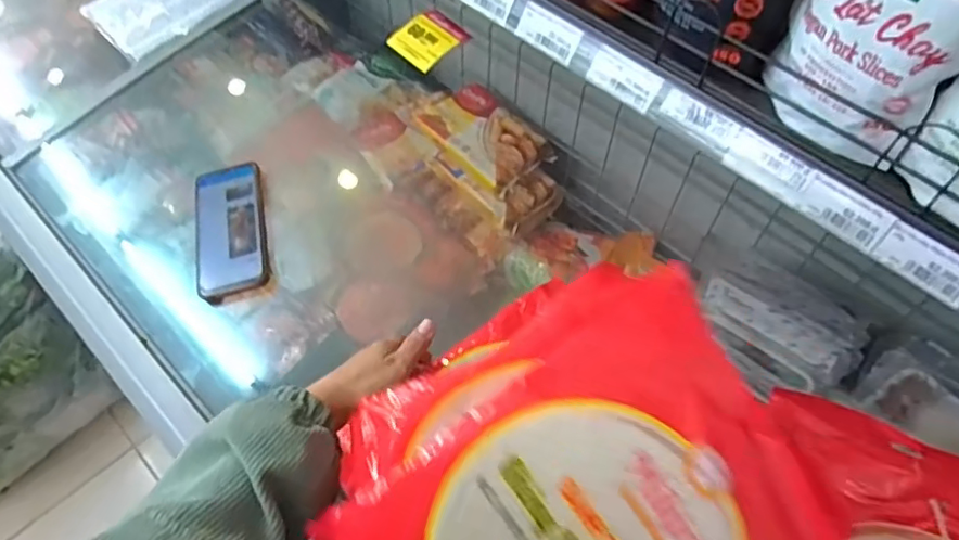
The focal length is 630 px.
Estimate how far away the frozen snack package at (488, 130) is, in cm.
116.9
